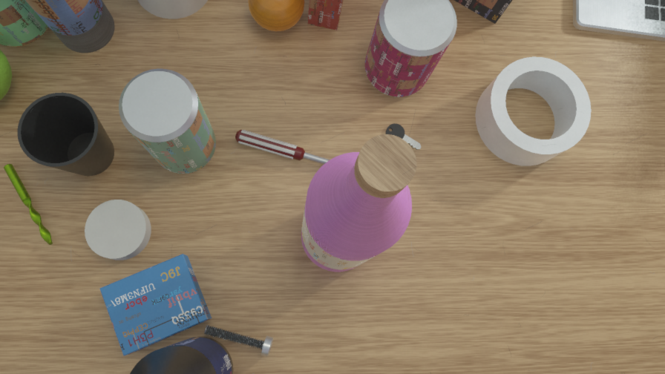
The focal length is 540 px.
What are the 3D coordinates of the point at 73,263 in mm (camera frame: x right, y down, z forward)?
(-258, 77, 542)

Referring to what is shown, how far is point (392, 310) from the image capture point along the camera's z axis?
0.556 meters

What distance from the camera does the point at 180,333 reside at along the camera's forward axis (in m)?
0.536

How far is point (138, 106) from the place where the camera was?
1.494 feet

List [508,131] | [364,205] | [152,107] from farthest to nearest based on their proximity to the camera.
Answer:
[508,131], [152,107], [364,205]

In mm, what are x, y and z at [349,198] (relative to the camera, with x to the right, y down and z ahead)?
(10, 7, 325)

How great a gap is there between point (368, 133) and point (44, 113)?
32.1 cm

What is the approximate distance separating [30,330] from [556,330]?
527 millimetres

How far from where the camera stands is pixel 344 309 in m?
0.553

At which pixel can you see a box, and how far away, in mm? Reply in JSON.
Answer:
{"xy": [155, 304], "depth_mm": 514}

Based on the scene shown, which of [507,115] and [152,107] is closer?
[152,107]

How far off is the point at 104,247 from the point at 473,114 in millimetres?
412

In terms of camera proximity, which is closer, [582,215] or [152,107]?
[152,107]

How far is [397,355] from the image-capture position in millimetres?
547

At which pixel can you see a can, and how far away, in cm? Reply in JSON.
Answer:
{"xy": [408, 44], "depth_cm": 49.9}

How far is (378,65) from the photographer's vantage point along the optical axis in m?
0.556

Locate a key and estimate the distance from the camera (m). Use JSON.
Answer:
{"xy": [401, 133], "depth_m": 0.594}

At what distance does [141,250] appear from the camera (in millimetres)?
547

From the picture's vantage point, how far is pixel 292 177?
0.577 metres

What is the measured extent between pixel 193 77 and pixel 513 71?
34.3 centimetres
